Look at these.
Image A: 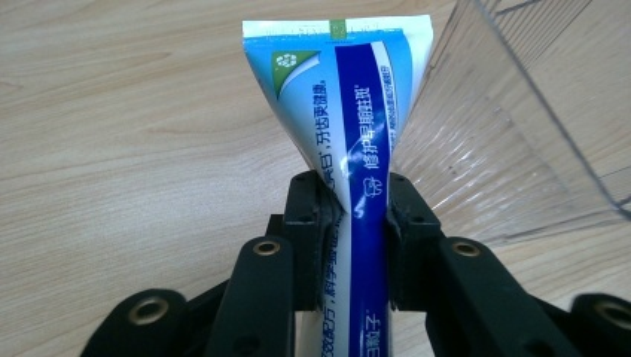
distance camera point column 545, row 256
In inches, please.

7.7 in

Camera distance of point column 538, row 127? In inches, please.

3.9 in

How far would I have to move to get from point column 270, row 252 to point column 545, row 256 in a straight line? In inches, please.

7.8 in

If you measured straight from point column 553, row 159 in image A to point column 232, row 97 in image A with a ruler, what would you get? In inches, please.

7.1 in

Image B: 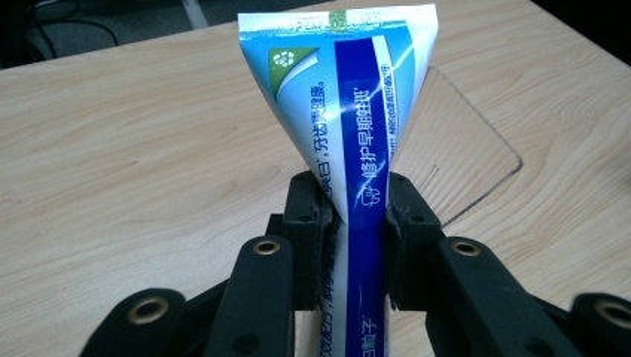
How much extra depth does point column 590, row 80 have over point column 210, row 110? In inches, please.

3.3 in

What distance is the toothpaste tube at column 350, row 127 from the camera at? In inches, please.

3.3 in

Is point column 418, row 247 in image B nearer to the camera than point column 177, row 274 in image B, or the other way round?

Point column 418, row 247 in image B

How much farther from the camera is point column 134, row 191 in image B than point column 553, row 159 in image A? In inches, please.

7.1 in

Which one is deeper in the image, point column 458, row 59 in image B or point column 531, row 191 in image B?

Point column 458, row 59 in image B

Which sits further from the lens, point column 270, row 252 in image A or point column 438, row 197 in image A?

Point column 438, row 197 in image A

